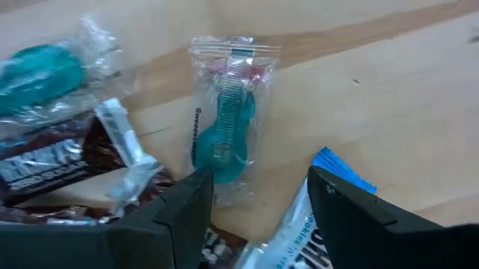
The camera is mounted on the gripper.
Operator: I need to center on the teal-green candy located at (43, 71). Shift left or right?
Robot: I'd say left.
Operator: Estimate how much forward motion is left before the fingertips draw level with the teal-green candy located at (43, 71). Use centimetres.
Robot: About 0.6 centimetres, forward only.
